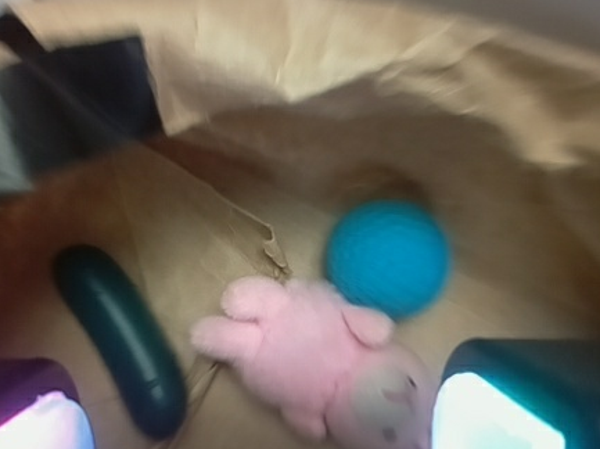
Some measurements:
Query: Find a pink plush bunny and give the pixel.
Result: (x=323, y=359)
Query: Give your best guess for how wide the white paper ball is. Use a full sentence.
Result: I don't see the white paper ball anywhere in the frame.
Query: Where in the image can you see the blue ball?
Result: (x=385, y=254)
